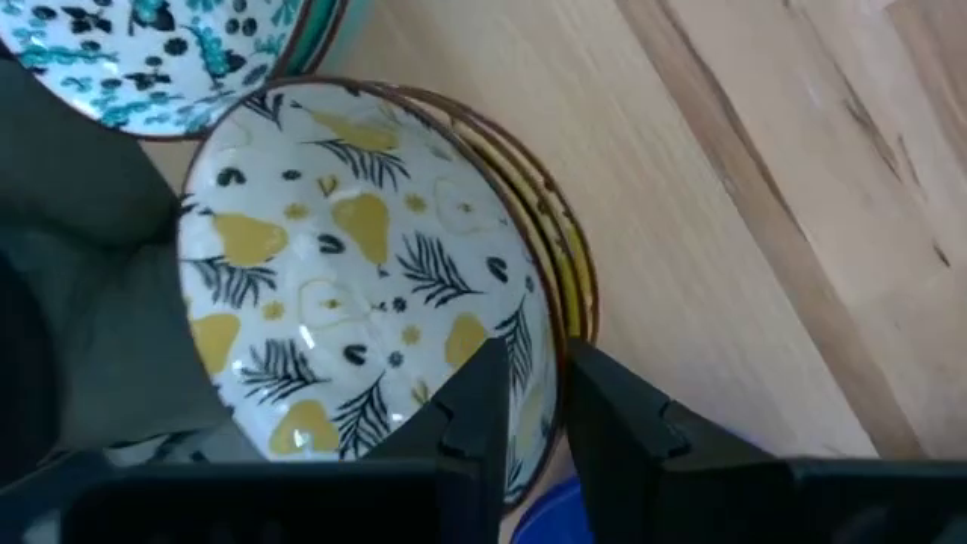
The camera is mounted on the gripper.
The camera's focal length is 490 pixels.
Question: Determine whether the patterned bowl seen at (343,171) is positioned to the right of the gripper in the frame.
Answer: Nope.

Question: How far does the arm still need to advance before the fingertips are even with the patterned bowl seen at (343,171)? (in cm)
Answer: 3.1 centimetres or so.

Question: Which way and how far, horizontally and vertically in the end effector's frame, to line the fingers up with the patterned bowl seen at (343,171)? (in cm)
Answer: The gripper should go 4.9 centimetres left and 3.6 centimetres up.

